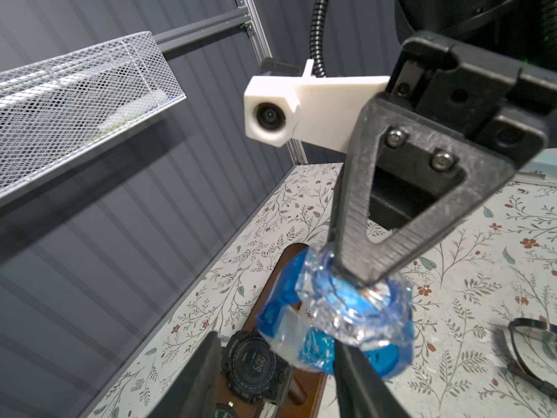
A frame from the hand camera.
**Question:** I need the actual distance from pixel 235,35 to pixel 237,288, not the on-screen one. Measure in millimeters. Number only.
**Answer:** 649

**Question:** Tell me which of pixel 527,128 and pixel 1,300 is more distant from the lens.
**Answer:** pixel 1,300

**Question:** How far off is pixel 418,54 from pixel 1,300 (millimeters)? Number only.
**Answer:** 578

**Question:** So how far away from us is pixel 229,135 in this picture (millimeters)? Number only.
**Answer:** 674

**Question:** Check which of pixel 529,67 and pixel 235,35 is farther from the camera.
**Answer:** pixel 235,35

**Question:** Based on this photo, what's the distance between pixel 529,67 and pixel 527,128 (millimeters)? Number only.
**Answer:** 24

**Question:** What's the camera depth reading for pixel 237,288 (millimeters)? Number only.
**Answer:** 504

